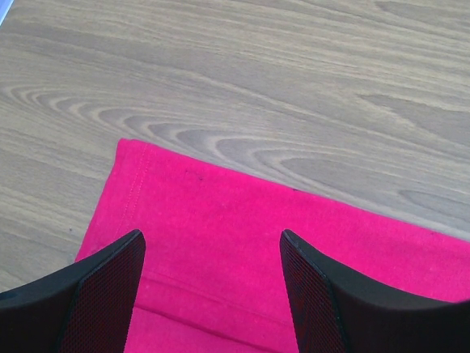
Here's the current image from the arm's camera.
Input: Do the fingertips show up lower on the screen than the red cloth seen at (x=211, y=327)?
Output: No.
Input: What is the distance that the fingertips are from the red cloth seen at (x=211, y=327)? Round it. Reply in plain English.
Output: That's about 12 centimetres.
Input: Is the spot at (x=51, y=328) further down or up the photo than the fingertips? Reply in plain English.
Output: The spot at (x=51, y=328) is further down in the photo.
